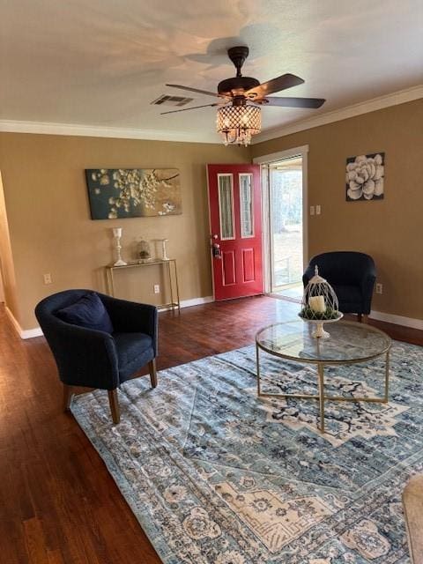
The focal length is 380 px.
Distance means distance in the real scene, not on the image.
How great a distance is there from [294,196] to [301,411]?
16.3 ft

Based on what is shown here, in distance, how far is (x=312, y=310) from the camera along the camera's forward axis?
246 centimetres

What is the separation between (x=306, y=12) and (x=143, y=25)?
926mm

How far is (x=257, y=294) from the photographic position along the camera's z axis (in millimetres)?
5973

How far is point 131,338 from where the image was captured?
8.71ft

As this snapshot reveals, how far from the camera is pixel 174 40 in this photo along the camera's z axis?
2355mm

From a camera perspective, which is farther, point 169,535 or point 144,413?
point 144,413

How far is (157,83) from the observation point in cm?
313

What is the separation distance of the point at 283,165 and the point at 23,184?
403cm

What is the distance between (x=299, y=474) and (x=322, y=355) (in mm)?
705

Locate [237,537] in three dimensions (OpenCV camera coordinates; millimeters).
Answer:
(105, 1034, 1529)

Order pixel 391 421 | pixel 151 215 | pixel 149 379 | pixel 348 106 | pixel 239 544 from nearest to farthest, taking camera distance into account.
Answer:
pixel 239 544 < pixel 391 421 < pixel 149 379 < pixel 348 106 < pixel 151 215

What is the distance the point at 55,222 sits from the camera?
4.45 metres

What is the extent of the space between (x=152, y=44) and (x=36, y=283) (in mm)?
3041

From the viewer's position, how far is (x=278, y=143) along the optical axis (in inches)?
211

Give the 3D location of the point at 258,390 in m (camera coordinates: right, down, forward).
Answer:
(0.33, 0.77, 2.67)

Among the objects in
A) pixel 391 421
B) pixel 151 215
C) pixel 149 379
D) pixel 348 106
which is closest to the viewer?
pixel 391 421

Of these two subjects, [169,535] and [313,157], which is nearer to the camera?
[169,535]

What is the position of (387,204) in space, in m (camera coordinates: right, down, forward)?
(1.90, -0.83, 4.07)

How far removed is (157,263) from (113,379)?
113 inches

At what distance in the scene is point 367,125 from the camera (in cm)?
413

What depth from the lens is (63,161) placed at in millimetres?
4426

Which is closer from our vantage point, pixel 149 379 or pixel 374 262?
pixel 149 379
